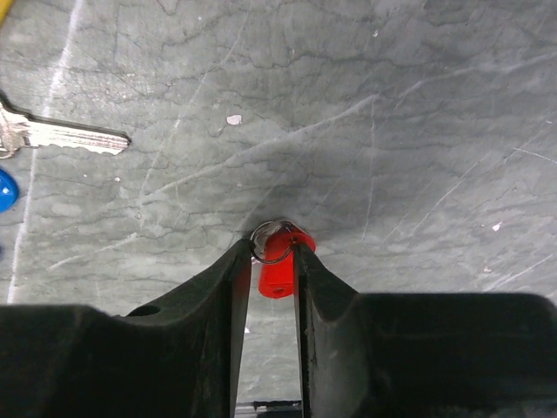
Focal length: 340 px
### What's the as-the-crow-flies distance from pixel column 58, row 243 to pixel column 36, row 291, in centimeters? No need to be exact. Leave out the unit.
4

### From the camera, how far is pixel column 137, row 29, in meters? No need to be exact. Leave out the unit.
0.09

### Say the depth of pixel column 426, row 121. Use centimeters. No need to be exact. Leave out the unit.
12

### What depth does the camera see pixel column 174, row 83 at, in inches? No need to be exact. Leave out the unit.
4

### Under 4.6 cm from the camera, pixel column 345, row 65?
no

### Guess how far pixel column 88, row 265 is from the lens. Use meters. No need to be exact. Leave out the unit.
0.15

